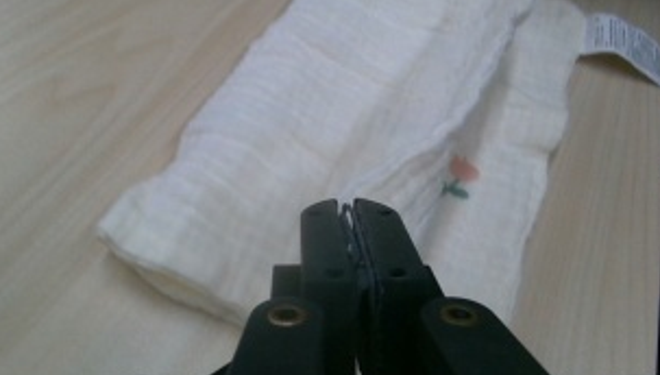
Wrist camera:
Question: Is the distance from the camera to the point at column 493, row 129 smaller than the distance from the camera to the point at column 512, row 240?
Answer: No.

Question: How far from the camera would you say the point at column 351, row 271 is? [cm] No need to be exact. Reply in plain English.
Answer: The depth is 8cm.

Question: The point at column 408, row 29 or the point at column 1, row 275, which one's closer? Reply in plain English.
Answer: The point at column 1, row 275.

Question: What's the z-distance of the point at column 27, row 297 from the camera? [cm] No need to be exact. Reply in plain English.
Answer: Depth: 14cm.

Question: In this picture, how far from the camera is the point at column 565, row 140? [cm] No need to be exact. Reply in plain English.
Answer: Depth: 24cm.

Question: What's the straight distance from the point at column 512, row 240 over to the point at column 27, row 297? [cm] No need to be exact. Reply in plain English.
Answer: approx 18cm

